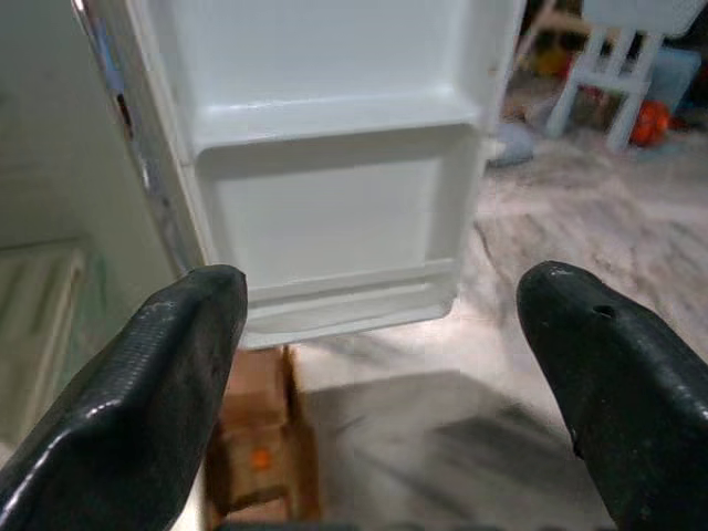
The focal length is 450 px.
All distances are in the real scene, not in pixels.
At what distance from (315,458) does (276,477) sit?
0.079 meters

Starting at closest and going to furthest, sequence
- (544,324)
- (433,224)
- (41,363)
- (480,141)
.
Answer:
(544,324), (41,363), (480,141), (433,224)

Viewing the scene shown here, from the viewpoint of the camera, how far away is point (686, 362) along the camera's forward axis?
6.3 centimetres

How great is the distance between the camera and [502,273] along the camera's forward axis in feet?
4.073

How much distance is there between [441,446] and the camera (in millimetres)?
878

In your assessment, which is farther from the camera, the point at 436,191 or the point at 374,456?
the point at 374,456

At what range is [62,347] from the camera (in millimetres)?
444

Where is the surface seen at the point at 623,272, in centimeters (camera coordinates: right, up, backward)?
(76.6, -0.9, -127.8)

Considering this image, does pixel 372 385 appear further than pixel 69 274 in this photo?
Yes

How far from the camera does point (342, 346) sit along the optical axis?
1.024m

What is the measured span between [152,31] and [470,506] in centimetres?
86.1

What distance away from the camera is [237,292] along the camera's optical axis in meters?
0.098

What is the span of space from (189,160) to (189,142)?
1.8 cm

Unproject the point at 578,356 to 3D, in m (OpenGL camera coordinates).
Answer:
(0.040, -0.016, -0.081)

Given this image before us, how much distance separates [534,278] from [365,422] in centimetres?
86.1

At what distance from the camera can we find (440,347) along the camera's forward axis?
1.035 m

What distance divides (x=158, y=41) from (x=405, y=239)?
371mm

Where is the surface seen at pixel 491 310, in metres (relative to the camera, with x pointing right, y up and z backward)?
(0.341, -0.103, -1.132)

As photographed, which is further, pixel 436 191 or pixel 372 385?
pixel 372 385

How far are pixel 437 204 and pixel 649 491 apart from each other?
53.3 cm

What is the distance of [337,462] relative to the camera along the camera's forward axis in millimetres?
852

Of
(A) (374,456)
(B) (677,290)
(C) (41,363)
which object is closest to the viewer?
(C) (41,363)

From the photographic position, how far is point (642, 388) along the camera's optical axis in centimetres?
6.5
